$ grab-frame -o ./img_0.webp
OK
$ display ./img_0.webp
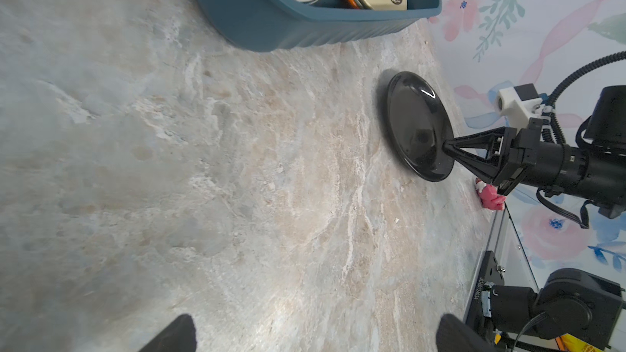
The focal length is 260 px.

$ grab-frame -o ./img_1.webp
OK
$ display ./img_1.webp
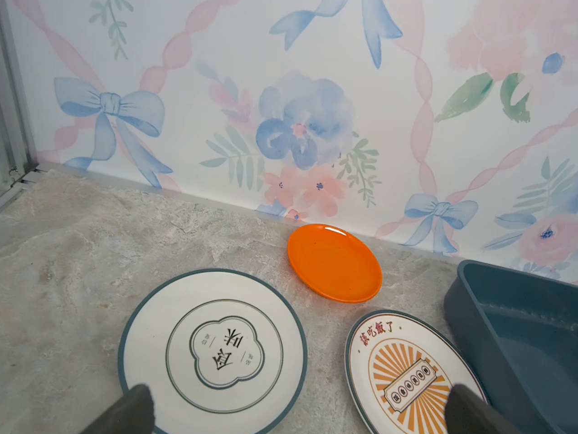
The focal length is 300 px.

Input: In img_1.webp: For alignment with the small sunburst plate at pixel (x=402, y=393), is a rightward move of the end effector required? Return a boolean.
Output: True
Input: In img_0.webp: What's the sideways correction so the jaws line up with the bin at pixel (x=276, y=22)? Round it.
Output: Left by 3 centimeters
